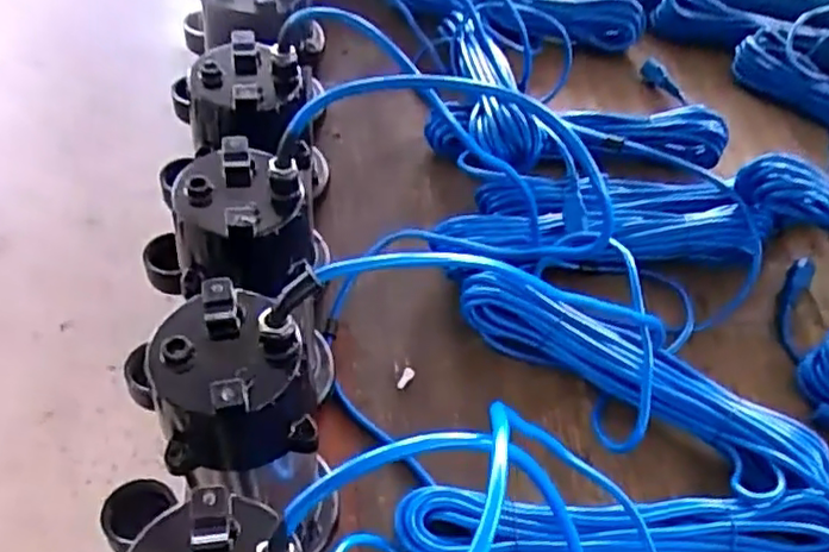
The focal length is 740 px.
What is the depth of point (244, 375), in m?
0.394
